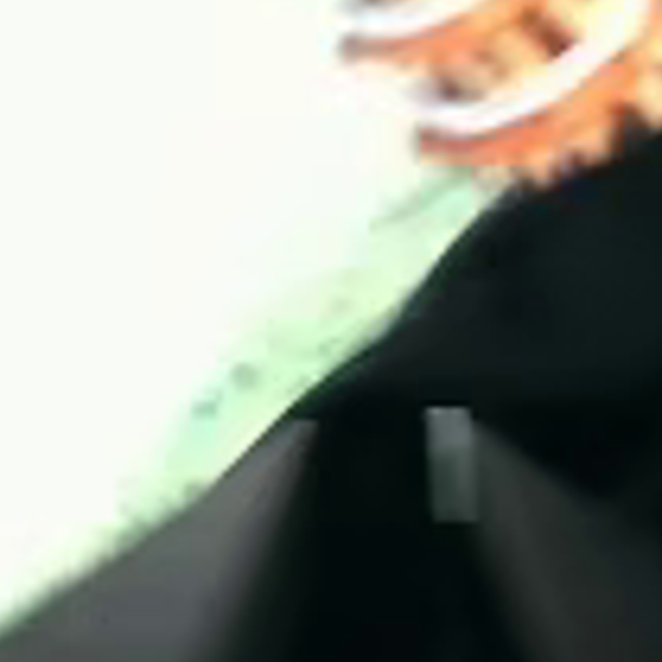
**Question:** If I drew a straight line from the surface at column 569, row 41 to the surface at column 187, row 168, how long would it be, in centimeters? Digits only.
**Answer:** 15.9

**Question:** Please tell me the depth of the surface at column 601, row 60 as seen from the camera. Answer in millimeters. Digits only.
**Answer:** 575

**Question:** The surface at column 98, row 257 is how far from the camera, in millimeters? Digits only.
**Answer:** 501

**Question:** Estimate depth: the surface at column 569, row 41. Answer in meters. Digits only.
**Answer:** 0.573

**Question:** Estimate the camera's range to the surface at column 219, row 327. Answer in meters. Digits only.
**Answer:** 0.507

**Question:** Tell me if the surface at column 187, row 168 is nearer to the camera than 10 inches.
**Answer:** no

